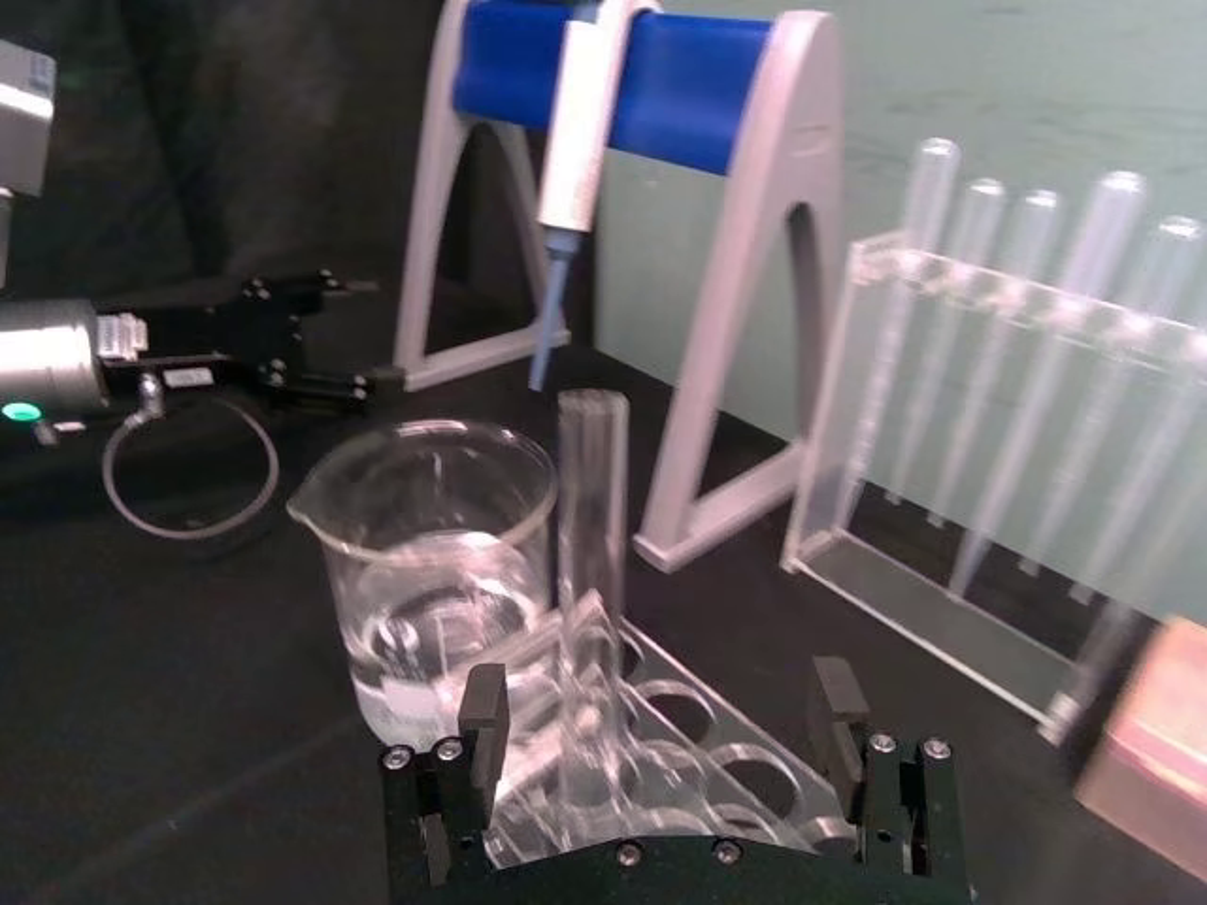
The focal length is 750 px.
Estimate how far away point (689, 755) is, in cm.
23.8
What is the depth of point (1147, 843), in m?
0.294
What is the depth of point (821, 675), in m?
0.167
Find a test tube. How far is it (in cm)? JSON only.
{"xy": [1117, 198], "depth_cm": 26.0}
